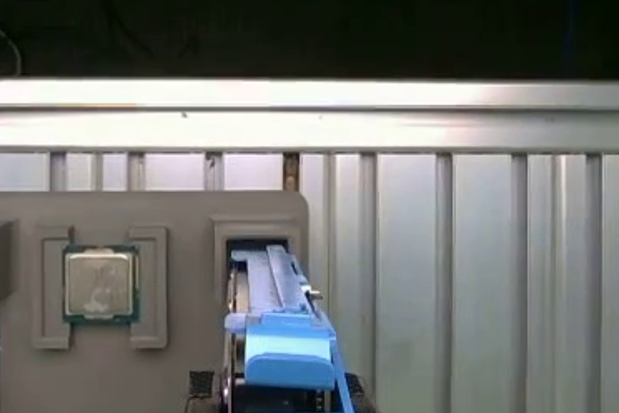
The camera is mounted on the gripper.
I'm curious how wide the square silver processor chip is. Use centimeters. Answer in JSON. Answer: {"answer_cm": 3.5}
